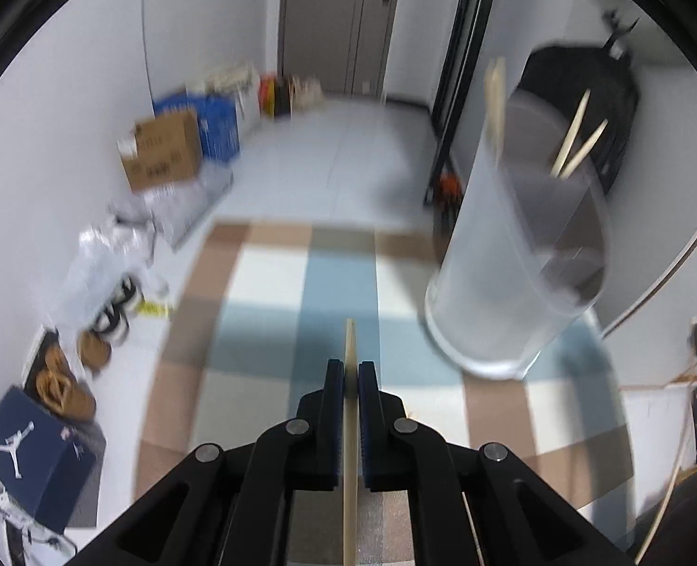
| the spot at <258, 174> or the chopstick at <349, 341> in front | chopstick at <349, 341> |
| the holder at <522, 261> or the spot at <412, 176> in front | holder at <522, 261> |
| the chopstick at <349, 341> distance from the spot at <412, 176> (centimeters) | 126 |
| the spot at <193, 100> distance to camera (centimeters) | 84 |
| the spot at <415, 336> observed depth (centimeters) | 23 |
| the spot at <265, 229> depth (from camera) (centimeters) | 29 |
